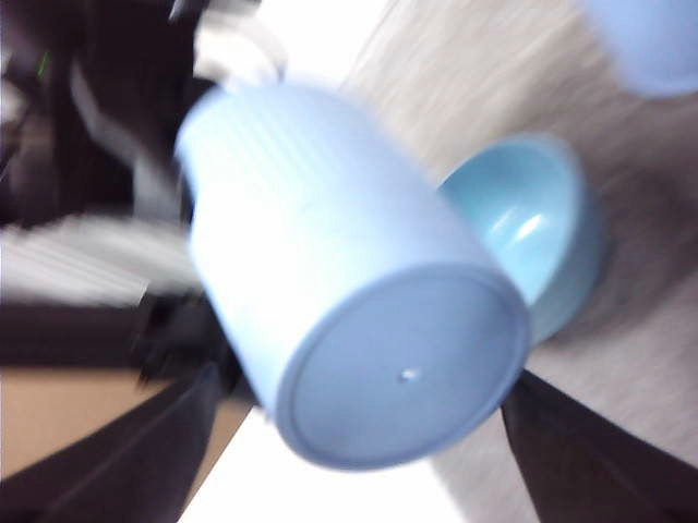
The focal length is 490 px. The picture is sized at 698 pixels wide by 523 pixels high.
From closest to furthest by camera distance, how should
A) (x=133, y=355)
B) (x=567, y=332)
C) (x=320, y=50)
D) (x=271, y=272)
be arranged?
(x=271, y=272) → (x=567, y=332) → (x=133, y=355) → (x=320, y=50)

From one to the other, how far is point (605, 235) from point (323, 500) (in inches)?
10.62

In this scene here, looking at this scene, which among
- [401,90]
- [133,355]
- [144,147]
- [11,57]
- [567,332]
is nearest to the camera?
[144,147]

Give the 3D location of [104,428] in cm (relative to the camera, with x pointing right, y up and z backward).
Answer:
(-4.6, -3.1, -9.0)

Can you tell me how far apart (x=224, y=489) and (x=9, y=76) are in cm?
44.5

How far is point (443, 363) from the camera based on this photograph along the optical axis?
0.290ft

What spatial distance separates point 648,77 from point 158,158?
0.20 meters

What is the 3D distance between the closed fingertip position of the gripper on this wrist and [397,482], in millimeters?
221

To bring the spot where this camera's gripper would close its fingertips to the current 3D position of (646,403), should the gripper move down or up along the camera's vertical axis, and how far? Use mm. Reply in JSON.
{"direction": "down", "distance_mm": 32}

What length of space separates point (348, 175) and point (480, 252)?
2.8 centimetres

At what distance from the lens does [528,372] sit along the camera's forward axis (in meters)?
0.11

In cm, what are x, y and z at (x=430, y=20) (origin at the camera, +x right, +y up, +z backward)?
(8.7, 28.8, -59.2)

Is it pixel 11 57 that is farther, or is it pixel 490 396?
pixel 11 57

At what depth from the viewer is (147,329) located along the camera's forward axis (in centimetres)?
37.7

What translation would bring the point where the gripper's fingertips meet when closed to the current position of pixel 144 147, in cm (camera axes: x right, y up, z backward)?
(-7.7, 7.0, -5.2)

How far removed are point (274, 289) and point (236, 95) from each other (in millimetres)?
58

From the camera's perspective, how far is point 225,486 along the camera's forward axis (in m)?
0.52

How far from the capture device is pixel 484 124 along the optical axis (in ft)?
1.32

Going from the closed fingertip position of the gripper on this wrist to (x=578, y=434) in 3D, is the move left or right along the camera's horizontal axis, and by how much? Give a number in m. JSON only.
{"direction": "right", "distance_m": 0.037}

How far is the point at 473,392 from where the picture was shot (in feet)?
0.31

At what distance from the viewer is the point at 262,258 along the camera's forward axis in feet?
0.28

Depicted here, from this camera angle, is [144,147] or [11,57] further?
[11,57]

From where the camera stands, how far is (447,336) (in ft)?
0.28

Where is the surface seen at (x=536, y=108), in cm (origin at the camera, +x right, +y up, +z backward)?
(12.8, 10.9, -35.5)

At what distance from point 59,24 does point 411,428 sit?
20.2 centimetres

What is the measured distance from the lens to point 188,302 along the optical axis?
387mm

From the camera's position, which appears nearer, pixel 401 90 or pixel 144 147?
pixel 144 147
